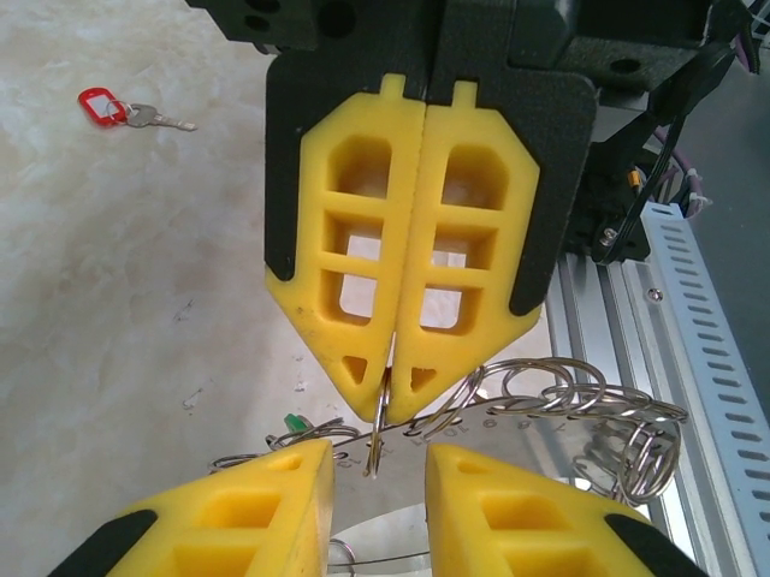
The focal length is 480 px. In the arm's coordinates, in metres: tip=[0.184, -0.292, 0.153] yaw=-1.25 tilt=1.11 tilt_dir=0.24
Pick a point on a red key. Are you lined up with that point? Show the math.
Red key: pixel (102, 107)
Going straight down, the gripper lands at: (329, 563)
Offset right in the image ≈ -0.187 m
Offset up in the image ≈ 0.284 m
Image right, in the arm's axes = (cos(yaw), sin(yaw)) = (cos(-1.25), sin(-1.25)) = (0.315, -0.949)
Image up, in the arm's axes = (-sin(yaw), cos(yaw)) = (0.949, 0.315)
Move = offset right · image right + offset up · image up = -0.187 · (0.315, -0.949) + 0.284 · (0.949, 0.315) = (0.211, 0.267) m
Target = tip + move = (0.184, -0.292) + (0.211, 0.267) = (0.395, -0.025) m
Length of the move = √(0.211² + 0.267²) = 0.340 m
Lined up (within 0.02 m)? 0.340 ≥ 0.02, so no
